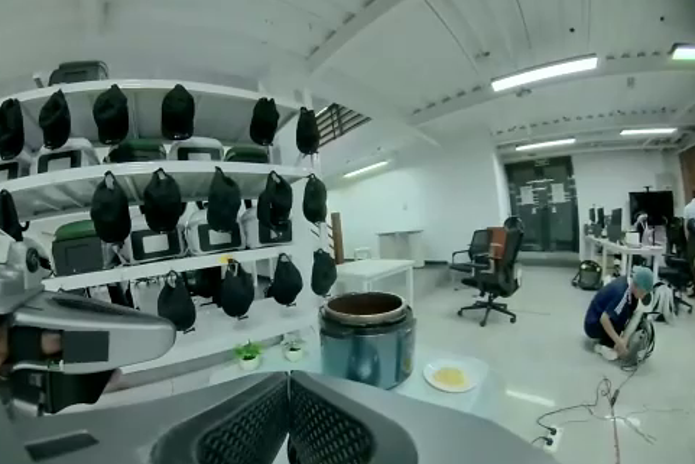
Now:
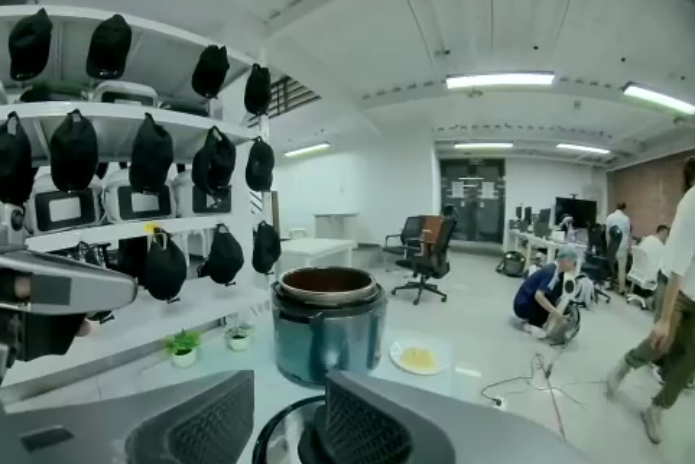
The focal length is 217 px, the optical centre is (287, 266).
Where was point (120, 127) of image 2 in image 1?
[196, 177]
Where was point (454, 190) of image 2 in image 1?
[523, 196]
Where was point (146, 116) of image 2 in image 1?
[216, 169]
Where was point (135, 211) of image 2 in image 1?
[212, 244]
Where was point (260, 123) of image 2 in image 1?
[312, 160]
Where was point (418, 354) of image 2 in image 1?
[450, 373]
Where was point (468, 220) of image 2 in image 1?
[542, 228]
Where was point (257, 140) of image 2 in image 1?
[311, 177]
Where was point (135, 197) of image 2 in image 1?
[211, 233]
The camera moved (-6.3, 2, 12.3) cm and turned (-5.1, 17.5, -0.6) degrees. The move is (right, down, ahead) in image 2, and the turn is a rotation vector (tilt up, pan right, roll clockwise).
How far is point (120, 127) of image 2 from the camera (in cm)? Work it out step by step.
Match in image 1: (196, 177)
Lens distortion: too large to triangulate
Depth ≈ 62.9 cm
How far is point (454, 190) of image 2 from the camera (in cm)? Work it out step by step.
Match in image 1: (523, 196)
Lens distortion: too large to triangulate
Depth ≈ 427.1 cm
